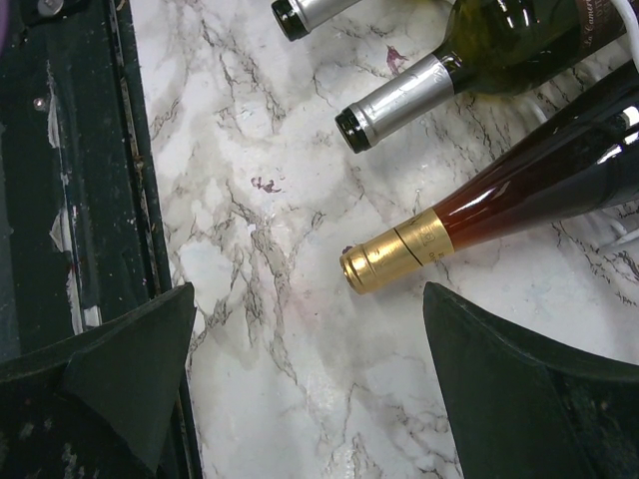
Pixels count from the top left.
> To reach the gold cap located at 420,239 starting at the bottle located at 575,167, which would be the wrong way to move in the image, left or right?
Right.
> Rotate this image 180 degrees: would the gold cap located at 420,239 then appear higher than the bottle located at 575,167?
Yes.
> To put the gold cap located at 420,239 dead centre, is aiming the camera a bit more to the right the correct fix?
Yes.
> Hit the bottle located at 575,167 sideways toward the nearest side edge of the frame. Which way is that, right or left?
Right.
